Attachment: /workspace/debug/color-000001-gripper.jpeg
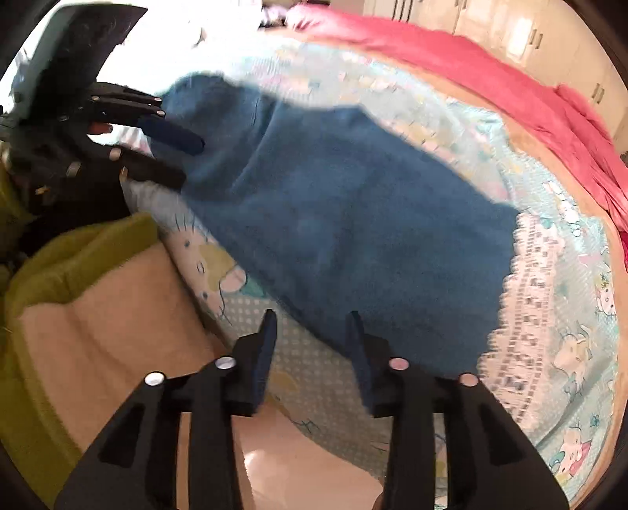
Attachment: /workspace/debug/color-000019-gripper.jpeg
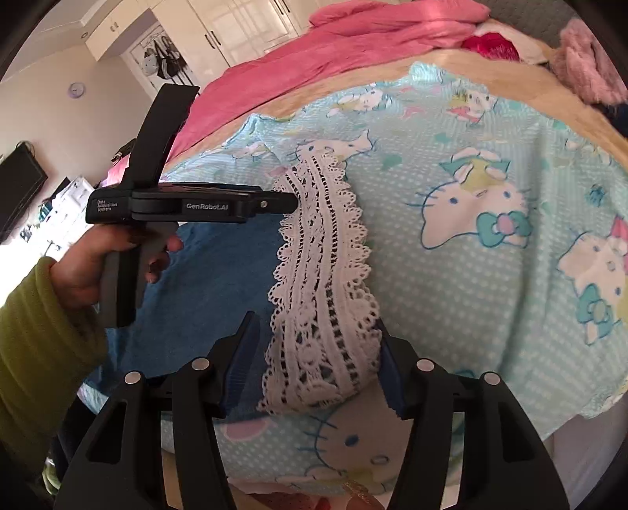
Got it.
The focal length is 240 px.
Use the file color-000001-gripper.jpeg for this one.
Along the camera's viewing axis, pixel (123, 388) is 108 millimeters out.
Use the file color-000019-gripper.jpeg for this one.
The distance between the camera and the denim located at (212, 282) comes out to 190 millimeters.
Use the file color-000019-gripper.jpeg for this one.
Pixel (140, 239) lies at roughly 154 millimeters from the camera.
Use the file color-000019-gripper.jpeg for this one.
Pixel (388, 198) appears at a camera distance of 174 millimeters.
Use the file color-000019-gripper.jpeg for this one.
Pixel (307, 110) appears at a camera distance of 384 millimeters.
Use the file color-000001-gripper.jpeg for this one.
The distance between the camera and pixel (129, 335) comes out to 132 millimeters.
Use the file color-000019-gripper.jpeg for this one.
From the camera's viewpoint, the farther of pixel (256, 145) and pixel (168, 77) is pixel (168, 77).
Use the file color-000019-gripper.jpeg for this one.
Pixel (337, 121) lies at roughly 311 millimeters from the camera.
